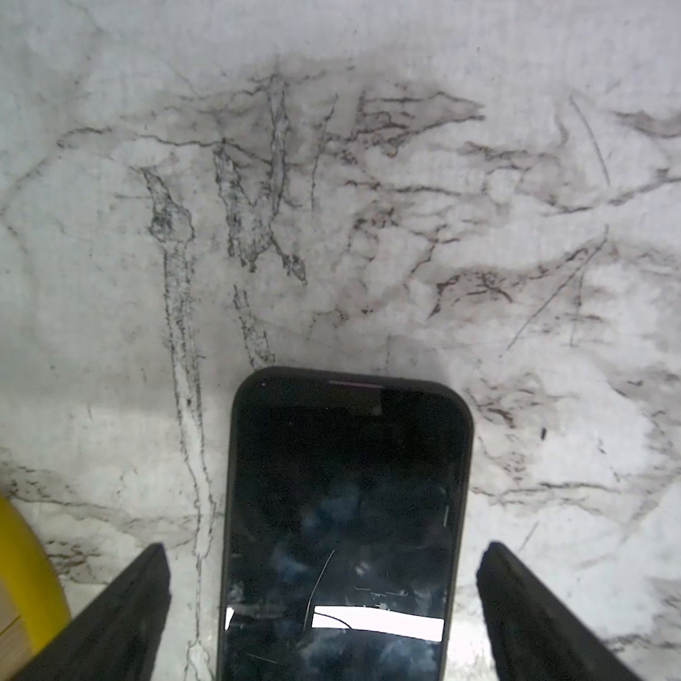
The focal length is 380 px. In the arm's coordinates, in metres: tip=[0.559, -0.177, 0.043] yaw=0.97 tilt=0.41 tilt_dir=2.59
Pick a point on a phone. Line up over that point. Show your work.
Phone: at (348, 450)
Spot straight below the gripper: (317, 516)
Error right in the image ≈ 0.009 m
Error up in the image ≈ 0.021 m
Image right, in the arm's axes = (cos(yaw), sin(yaw)) = (cos(0.97), sin(0.97)) = (0.565, 0.825)
Image up, in the arm's axes = (-sin(yaw), cos(yaw)) = (-0.825, 0.565)
Move = error right · image right + error up · image up = 0.009 · (0.565, 0.825) + 0.021 · (-0.825, 0.565) = (-0.012, 0.019) m
Target = tip + move = (0.559, -0.177) + (-0.012, 0.019) = (0.547, -0.158) m
Length of the move = √((-0.012)² + 0.019²) = 0.022 m
Lined up already (within 0.02 m)? 0.022 ≥ 0.02, so no
